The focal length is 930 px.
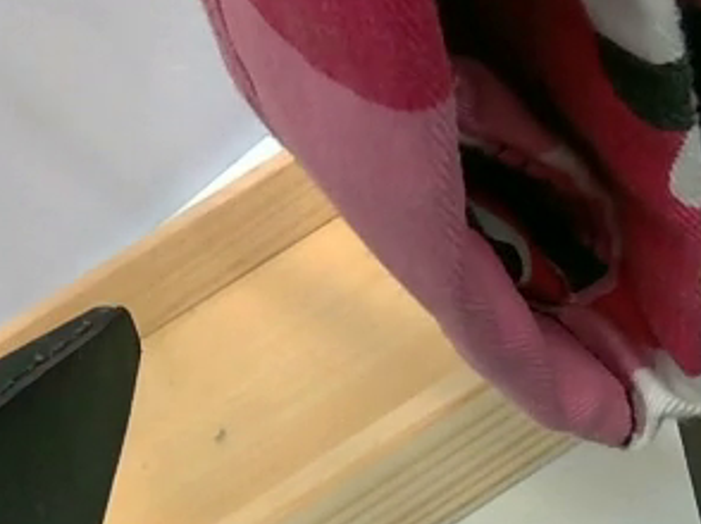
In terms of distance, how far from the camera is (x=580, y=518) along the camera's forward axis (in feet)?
1.092

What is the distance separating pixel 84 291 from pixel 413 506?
0.820 feet

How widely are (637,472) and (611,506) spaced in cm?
1.6

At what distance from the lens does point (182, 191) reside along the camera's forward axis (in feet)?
2.199

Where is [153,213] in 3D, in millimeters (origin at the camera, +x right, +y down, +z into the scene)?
(-139, -35, 665)

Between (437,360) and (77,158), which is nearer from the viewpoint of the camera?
(437,360)

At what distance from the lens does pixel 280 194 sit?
51.8 centimetres

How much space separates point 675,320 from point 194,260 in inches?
17.23

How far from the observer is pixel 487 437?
34.1 centimetres

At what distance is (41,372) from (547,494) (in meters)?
0.265

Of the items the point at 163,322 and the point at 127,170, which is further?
the point at 127,170

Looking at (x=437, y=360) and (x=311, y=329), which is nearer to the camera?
(x=437, y=360)

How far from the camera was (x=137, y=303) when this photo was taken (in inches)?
20.62

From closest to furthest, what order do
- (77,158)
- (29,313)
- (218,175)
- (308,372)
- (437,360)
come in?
(437,360), (308,372), (29,313), (77,158), (218,175)

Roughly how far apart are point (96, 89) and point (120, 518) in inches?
11.80

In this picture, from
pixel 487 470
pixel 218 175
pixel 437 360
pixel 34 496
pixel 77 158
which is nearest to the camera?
pixel 34 496

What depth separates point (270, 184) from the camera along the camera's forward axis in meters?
0.514

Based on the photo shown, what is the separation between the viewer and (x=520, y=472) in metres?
0.354

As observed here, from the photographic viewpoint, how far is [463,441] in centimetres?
33.9

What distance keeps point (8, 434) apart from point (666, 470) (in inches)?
10.81

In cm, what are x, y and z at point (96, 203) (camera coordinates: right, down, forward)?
(-17.3, -4.0, 64.2)

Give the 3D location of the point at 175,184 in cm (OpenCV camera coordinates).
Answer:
(-12.4, -5.5, 66.6)

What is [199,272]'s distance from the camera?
0.525m
